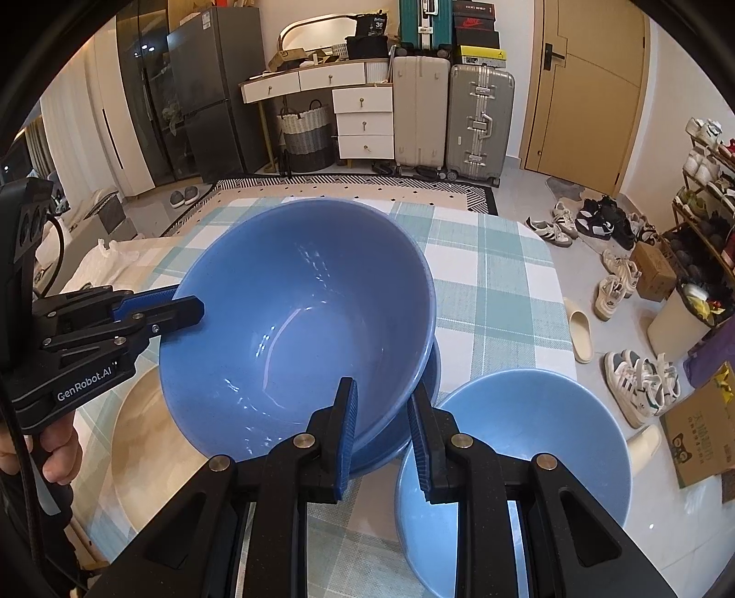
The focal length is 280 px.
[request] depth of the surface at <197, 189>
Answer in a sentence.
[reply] The surface at <197, 189> sits about 181.4 centimetres away.
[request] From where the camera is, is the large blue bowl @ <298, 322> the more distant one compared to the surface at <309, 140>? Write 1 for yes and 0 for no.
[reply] 0
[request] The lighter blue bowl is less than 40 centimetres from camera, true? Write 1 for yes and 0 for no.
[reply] 1
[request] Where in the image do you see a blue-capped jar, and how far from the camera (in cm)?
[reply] I can't tell, because I don't see any blue-capped jar.
